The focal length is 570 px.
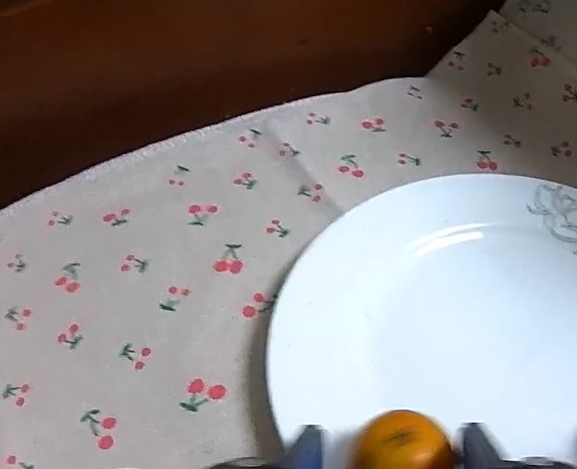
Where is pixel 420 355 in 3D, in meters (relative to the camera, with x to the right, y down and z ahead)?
(0.050, 0.046, 0.207)

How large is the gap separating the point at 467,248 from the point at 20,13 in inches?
10.27

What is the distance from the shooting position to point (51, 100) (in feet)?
1.00

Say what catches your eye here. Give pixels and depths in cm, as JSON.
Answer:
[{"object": "white plate", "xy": [507, 325], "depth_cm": 21.3}, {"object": "dark wooden board", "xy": [166, 6], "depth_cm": 29.3}, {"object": "cherry-print cloth", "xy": [91, 325], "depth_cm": 23.3}]

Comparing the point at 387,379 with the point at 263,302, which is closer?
the point at 387,379

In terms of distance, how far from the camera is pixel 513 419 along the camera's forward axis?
183mm

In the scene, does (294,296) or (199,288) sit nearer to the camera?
(294,296)

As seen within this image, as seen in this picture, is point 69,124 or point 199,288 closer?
point 199,288

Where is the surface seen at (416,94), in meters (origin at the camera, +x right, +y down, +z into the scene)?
(0.077, -0.088, 0.338)

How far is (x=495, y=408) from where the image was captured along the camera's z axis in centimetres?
18.7

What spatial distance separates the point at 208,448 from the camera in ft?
0.62

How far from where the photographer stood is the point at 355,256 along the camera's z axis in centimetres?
23.6

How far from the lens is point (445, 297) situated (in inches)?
8.89

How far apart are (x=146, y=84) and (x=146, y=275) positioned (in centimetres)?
12.9

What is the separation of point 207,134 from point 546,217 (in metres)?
0.19

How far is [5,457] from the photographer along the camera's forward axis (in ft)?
0.62

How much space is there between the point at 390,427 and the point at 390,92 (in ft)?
0.80

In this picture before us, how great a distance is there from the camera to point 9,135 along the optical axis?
30.8 cm
